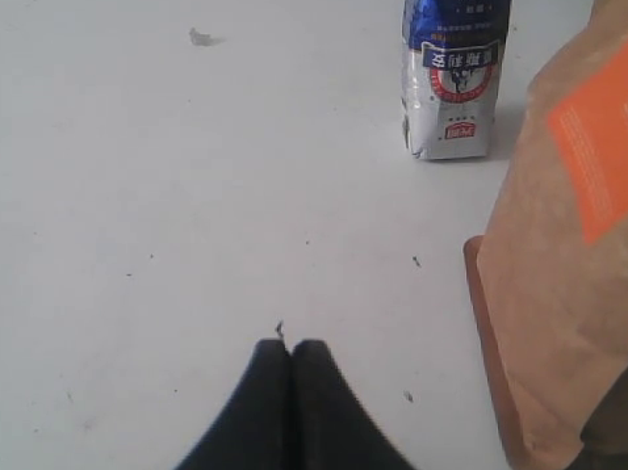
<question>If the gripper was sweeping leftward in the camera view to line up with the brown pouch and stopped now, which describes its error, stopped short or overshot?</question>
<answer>Overshot</answer>
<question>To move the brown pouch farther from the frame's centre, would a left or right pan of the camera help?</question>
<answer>Left</answer>
